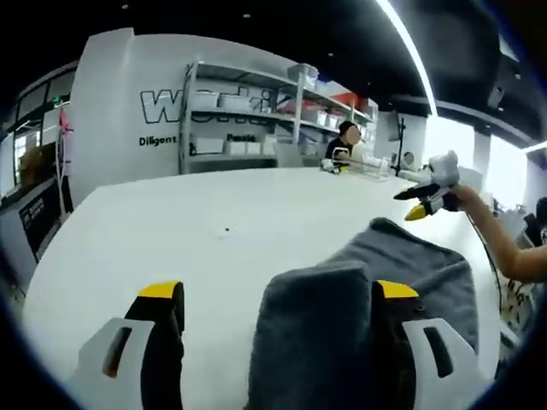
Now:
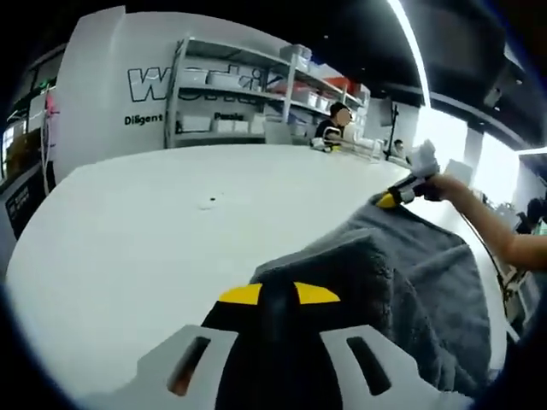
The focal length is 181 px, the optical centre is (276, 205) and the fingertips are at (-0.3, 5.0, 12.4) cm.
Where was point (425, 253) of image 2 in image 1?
[417, 273]
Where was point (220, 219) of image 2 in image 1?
[233, 247]
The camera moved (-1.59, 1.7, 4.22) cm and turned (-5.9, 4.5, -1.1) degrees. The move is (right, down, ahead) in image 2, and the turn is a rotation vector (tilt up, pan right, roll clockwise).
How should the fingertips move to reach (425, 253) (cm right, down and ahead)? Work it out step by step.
Match in image 1: (417, 273)
Lens distortion: large, but it has little effect on this depth
Corrected for the turn = (417, 273) rotated by (5.9, -4.5, 1.1) degrees = (390, 252)
Parallax in x = 390 − 425 = -35 px
Pixels from centre = 390 − 276 = 114 px
Depth = (focal length × move right − pixels from centre × move ahead) ÷ parallax = (181 × (-1.59) − 114 × 4.22) ÷ (-35) = (-287.79 − 481.08) ÷ (-35) = -768.87 ÷ (-35) = 22.0 cm
Right of the camera ≈ 24.8 cm
Down from the camera ≈ 7.9 cm
Offset = (right, down, depth) − fingertips = (24.8, 7.9, 22.0) − (-0.3, 5.0, 12.4) = (25.1, 2.9, 9.6) cm
Would closing now pinch that exact spot? no
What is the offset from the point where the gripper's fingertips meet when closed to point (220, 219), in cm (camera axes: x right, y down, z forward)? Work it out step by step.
Match in image 1: (233, 247)
Lens distortion: small
Corrected for the turn = (233, 247) rotated by (5.9, -4.5, 1.1) degrees = (218, 227)
Parallax in y = 227 − 219 = 8 px, too small to triangulate
Depth ≈ 24.8 cm
Right of the camera ≈ -8.1 cm
Down from the camera ≈ 2.0 cm
Offset = (right, down, depth) − fingertips = (-8.1, 2.0, 24.8) − (-0.3, 5.0, 12.4) = (-7.8, -3.0, 12.4) cm
Would closing now pinch that exact spot? no
